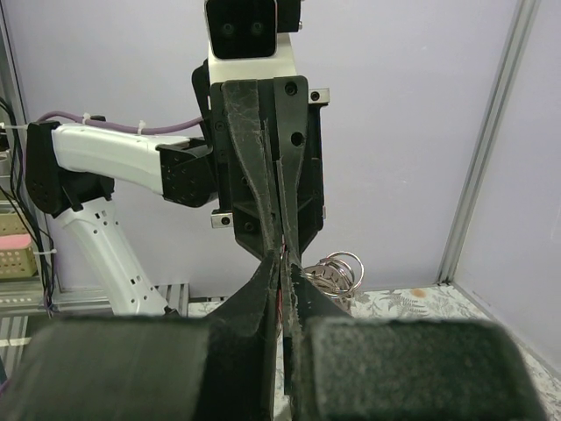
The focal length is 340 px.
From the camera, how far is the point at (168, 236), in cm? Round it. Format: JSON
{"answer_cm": 79}
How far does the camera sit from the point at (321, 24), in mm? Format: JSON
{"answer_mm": 681}
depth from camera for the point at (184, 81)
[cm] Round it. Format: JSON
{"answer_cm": 67}
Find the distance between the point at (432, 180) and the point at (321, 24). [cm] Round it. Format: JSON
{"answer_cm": 47}
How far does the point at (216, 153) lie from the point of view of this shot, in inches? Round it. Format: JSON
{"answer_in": 9}
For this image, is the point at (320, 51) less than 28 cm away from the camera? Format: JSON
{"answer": false}
